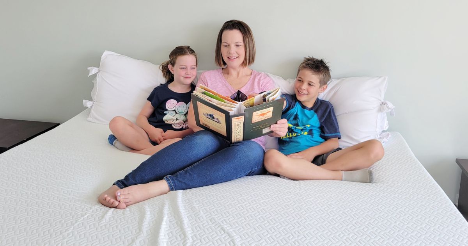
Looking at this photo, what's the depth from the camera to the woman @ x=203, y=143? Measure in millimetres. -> 2342 millimetres
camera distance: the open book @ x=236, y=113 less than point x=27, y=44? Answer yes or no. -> Yes
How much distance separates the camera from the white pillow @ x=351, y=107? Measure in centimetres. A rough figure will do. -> 271 centimetres
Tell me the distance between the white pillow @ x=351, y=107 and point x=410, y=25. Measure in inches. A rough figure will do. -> 20 inches
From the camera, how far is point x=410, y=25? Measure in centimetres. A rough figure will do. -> 271 centimetres
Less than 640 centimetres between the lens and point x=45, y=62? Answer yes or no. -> Yes
